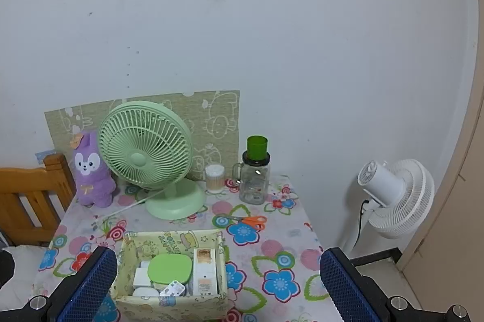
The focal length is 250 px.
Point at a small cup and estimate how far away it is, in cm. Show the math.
Position in the image: (214, 179)
Edge pixels: (214, 164), (214, 192)
Size in pixels = 192 - 164 = 28 px
Actual size ~ 8.4 cm
Depth = focal length * actual size / size in pixels = 250 * 8.4 / 28 = 75.0 cm
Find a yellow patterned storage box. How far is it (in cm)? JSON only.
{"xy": [175, 305], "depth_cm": 36.3}
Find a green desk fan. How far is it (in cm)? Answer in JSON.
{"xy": [151, 156], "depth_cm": 49.1}
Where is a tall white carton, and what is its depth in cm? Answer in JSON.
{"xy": [206, 272], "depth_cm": 44.6}
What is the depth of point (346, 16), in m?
0.529
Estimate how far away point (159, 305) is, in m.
0.359
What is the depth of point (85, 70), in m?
0.569
